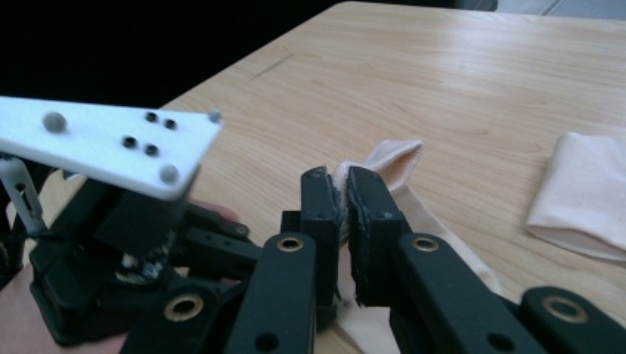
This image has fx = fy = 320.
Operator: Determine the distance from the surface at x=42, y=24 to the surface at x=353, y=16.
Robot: Estimated: 0.505 m.
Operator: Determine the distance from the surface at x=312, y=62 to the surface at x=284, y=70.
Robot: Estimated: 0.040 m.
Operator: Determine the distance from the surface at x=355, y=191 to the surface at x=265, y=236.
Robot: Estimated: 0.167 m.
